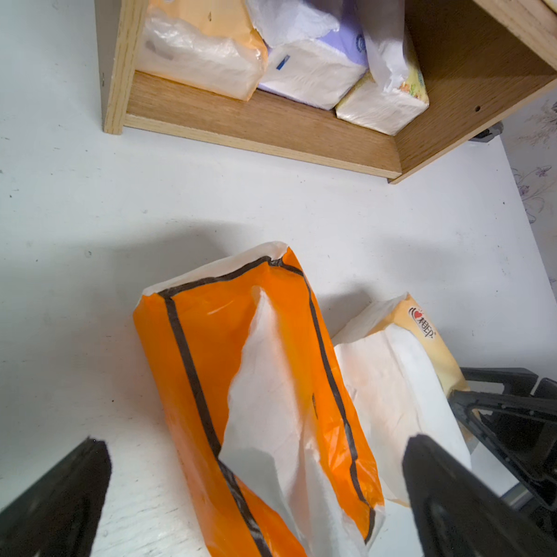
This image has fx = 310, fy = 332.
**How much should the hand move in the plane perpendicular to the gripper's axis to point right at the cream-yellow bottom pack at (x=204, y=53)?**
Left 36 mm / up 118 mm

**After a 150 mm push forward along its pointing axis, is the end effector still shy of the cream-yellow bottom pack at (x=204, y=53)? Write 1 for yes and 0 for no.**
1

